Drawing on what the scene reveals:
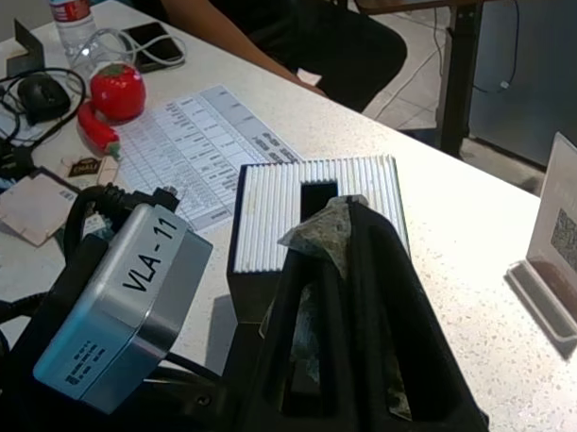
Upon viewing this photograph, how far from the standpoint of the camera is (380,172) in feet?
1.653

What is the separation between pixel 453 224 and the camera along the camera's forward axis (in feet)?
2.226

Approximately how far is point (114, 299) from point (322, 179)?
36.0cm

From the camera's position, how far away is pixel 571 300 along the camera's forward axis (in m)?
0.555

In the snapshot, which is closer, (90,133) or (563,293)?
(563,293)

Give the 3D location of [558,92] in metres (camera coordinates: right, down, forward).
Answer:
(0.829, -0.376, 1.874)

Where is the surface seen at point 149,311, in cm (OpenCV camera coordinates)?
(-3.8, 2.6, 16.4)

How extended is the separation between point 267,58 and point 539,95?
108.8 cm

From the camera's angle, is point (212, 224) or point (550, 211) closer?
point (550, 211)

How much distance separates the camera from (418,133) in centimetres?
211.0

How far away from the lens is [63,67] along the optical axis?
3.490 ft

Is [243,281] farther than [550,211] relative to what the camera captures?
No

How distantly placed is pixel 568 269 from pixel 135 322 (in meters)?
0.493

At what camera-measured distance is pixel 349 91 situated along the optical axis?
140.7 centimetres

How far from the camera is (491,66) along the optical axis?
1983mm

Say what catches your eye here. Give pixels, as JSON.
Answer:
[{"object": "tea bag", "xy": [314, 233]}]

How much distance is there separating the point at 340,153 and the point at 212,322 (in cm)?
30.7

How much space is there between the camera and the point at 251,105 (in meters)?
0.906
